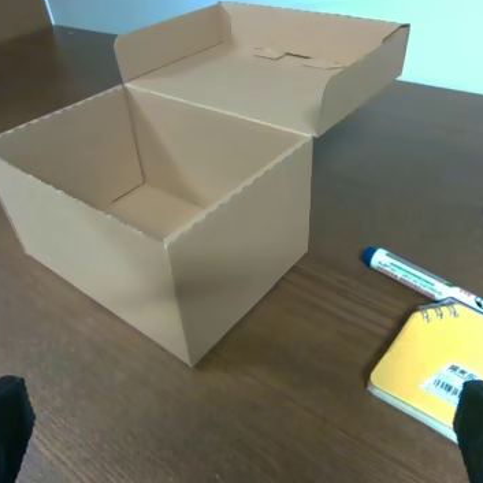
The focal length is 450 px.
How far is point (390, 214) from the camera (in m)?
0.383
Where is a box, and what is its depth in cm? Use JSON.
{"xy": [149, 181], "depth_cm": 43.7}
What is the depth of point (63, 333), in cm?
30.6
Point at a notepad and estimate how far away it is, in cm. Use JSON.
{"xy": [454, 346], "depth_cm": 25.8}
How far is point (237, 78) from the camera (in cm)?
37.6
